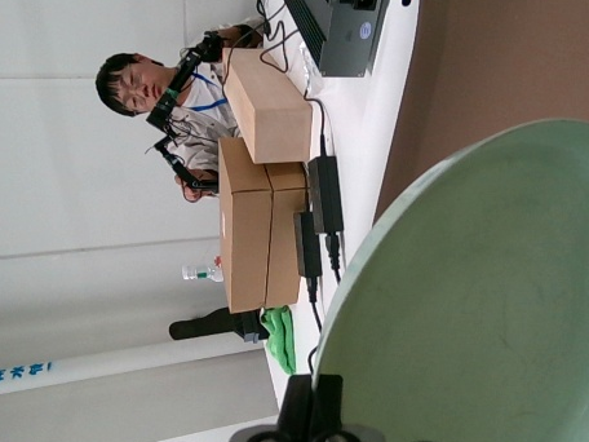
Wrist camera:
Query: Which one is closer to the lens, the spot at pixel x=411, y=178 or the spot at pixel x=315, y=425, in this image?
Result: spot at pixel x=315, y=425
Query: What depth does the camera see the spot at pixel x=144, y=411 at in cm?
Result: 268.7
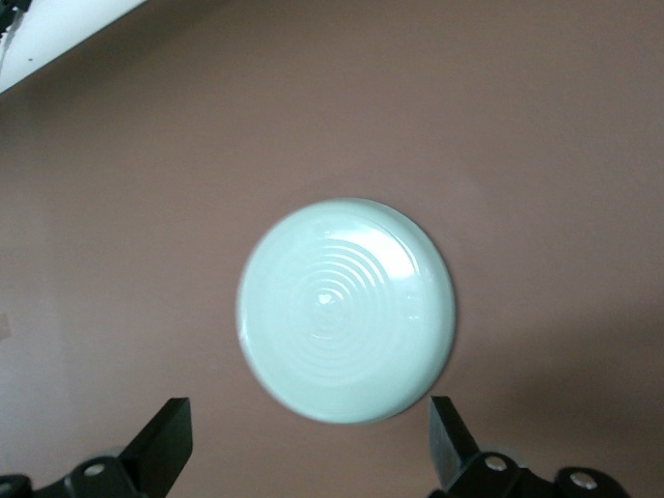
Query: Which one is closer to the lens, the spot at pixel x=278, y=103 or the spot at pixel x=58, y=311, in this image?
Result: spot at pixel x=278, y=103
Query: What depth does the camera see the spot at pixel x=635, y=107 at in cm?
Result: 26.1
